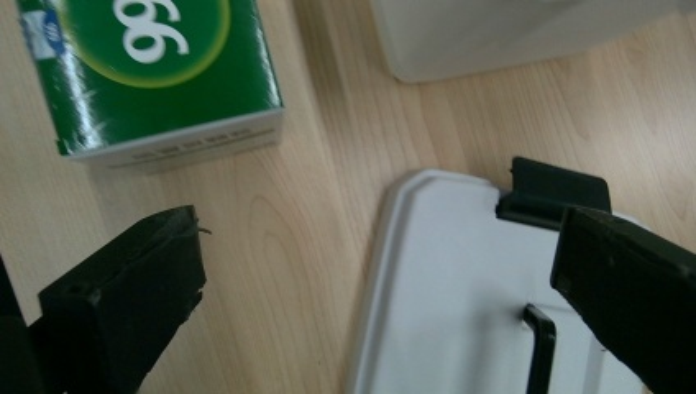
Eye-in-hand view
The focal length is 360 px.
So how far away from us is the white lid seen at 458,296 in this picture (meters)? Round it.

Looks like 0.20 m.

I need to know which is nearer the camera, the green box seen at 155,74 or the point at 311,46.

The green box seen at 155,74 is closer to the camera.

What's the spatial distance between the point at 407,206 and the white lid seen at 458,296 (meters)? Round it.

Looks like 0.06 m.

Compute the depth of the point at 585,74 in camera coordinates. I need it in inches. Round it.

10 in or so.

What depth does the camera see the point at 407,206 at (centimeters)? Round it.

That's 19 cm.

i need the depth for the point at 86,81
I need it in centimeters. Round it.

The camera is 12 cm from the point at 86,81.

